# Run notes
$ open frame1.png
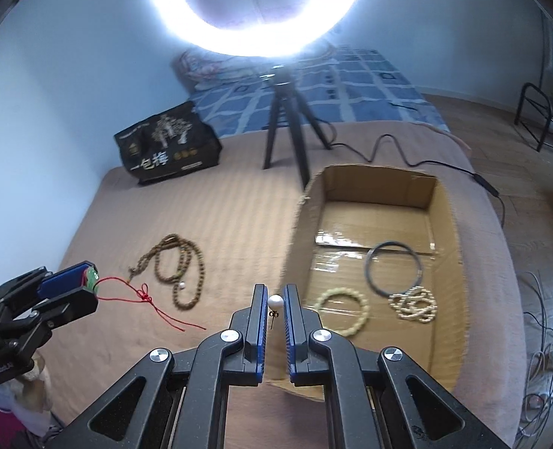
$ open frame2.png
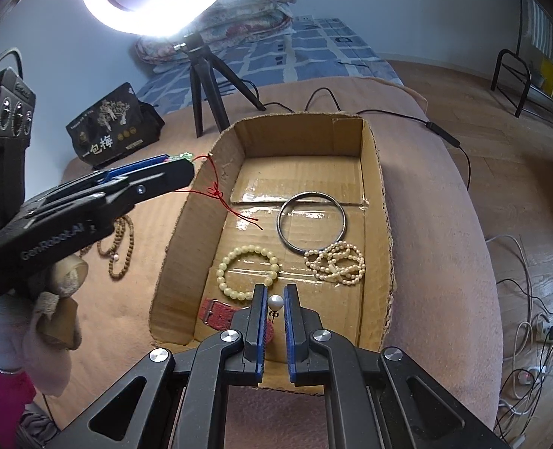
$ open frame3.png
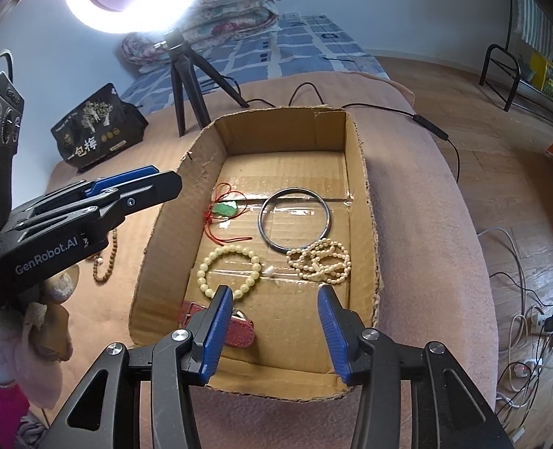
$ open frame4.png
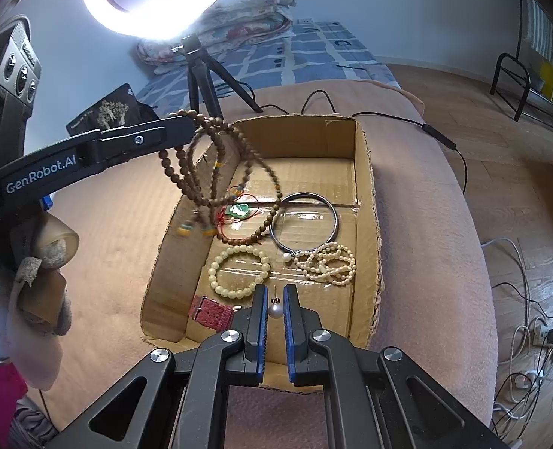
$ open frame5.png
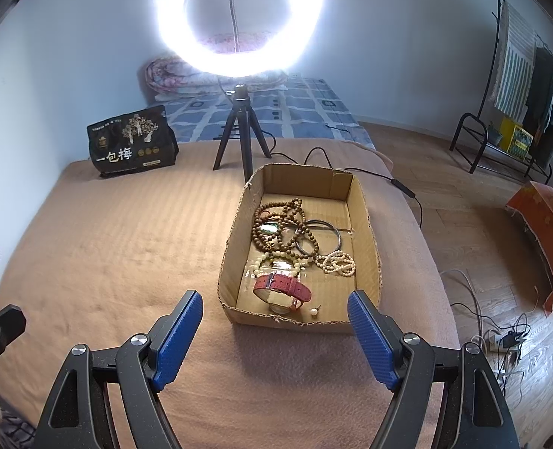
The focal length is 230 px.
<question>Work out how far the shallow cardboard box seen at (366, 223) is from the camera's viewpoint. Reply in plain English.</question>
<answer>The camera is 0.303 m from the shallow cardboard box seen at (366, 223).</answer>
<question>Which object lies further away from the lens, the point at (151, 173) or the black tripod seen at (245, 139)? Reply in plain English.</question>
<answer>The point at (151, 173) is further.</answer>
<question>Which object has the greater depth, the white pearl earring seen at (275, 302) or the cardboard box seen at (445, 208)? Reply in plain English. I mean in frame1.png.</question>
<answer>The cardboard box is the farther one.</answer>
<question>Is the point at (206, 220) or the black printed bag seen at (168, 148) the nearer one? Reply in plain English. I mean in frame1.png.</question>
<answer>the point at (206, 220)</answer>
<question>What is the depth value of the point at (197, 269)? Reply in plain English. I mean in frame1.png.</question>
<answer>Close to 0.320 m.</answer>
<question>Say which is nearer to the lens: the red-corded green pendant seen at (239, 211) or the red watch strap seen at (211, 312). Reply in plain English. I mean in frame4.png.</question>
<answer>Closer: the red watch strap</answer>
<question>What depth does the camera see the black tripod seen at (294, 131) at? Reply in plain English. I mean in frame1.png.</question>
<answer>0.313 m from the camera.</answer>
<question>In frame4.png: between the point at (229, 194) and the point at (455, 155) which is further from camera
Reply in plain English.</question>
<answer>I'd go with the point at (455, 155).</answer>
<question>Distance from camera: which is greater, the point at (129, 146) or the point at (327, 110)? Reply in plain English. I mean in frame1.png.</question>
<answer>I'd go with the point at (327, 110).</answer>
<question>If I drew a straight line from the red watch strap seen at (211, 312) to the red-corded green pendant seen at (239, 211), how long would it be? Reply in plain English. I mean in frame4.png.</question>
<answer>~0.139 m</answer>
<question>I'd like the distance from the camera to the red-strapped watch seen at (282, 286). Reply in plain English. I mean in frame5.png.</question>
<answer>Somewhere near 0.230 m.</answer>
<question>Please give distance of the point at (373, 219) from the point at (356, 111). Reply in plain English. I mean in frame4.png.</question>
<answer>That's roughly 0.260 m.</answer>
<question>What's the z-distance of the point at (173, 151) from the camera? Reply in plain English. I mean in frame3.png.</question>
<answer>Depth: 0.353 m.</answer>
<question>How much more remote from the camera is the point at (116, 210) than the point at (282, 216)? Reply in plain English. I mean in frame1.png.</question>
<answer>0.141 m, approximately.</answer>
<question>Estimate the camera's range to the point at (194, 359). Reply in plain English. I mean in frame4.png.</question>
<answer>The point at (194, 359) sits about 0.063 m away.</answer>
